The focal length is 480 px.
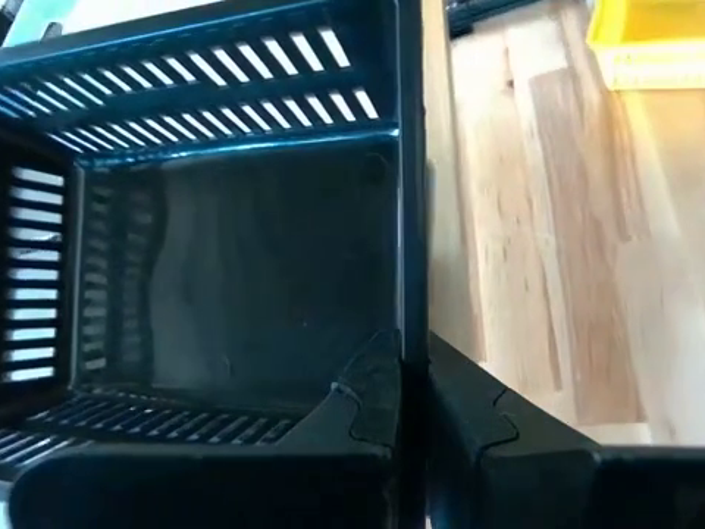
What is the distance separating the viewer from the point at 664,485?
3.4 centimetres

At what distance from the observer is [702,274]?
0.288 m

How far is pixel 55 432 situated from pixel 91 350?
0.148 ft

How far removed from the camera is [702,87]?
335mm

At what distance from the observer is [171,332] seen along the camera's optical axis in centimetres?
20.3

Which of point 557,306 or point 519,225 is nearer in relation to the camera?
point 557,306

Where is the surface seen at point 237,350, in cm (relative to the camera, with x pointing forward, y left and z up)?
(19.2, 4.6, -3.4)

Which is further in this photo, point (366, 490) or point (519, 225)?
point (519, 225)

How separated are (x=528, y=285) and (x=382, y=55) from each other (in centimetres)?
23.6

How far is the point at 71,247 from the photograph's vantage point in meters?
0.222

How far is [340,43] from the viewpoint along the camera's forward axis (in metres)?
0.141

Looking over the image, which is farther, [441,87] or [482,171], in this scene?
[482,171]

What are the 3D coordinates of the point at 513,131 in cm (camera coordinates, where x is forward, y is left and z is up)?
(39.1, -13.4, 11.1)

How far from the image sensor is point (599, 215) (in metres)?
0.331

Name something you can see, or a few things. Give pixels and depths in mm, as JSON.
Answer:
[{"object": "black basket", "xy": [193, 250], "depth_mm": 206}]

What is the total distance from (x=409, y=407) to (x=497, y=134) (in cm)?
35.6

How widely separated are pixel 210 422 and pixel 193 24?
0.135 m

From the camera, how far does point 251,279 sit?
195 mm
